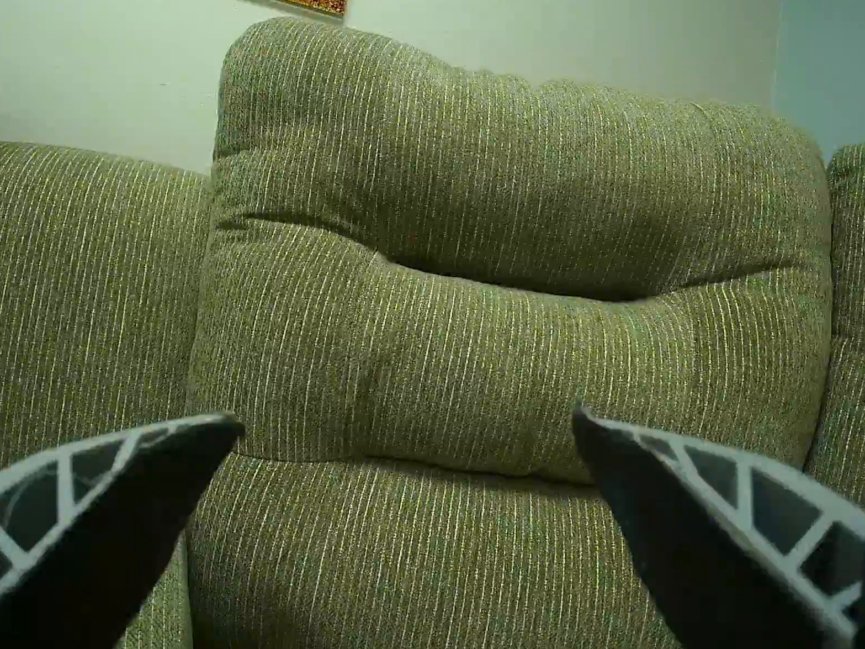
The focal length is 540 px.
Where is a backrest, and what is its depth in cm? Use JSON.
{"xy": [450, 257], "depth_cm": 56.6}
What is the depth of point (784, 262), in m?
0.519
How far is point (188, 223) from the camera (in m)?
0.621
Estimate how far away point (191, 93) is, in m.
0.858
